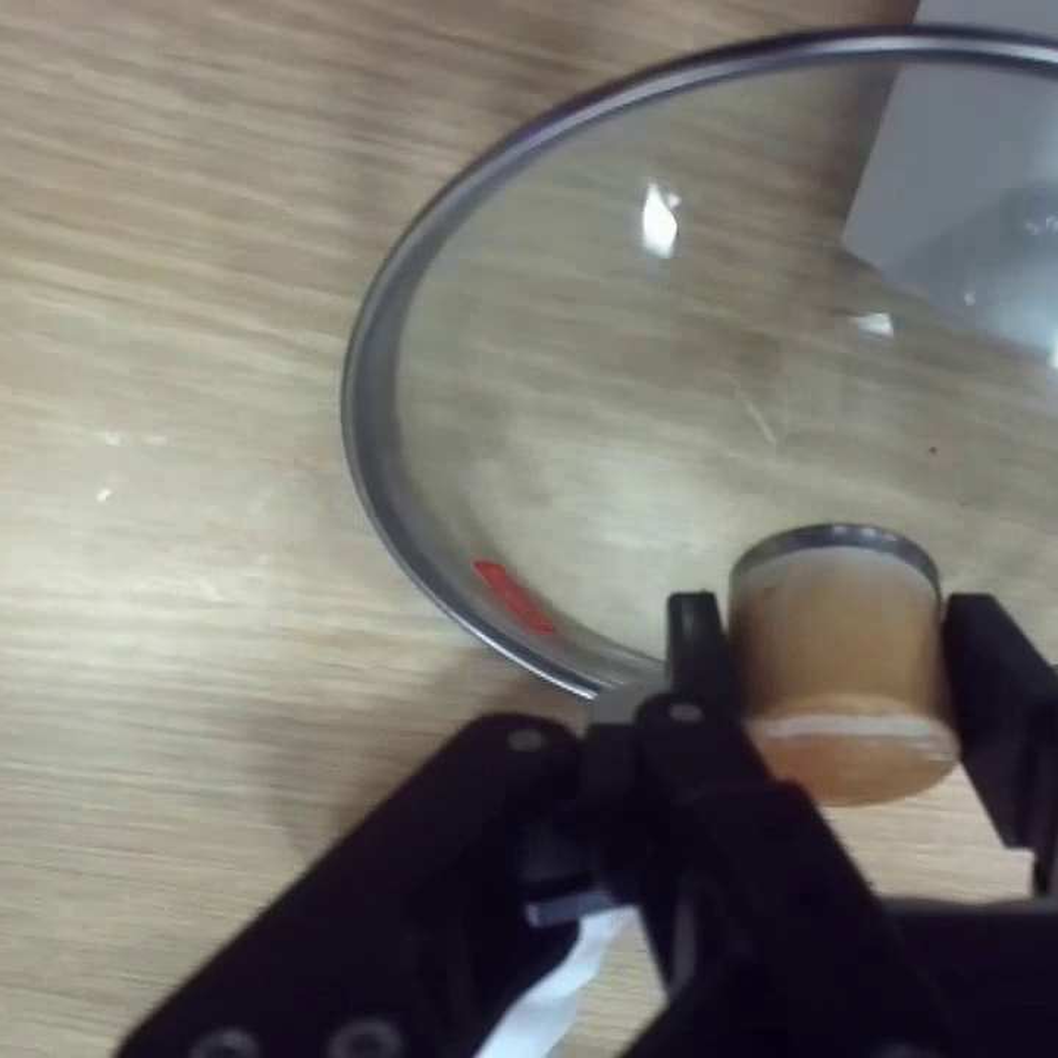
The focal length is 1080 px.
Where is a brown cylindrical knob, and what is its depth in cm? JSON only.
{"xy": [839, 582], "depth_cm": 15.7}
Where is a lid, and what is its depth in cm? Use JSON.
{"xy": [923, 357], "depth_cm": 21.9}
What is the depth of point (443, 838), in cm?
10.2
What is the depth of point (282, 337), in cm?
22.1
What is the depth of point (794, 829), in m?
0.098
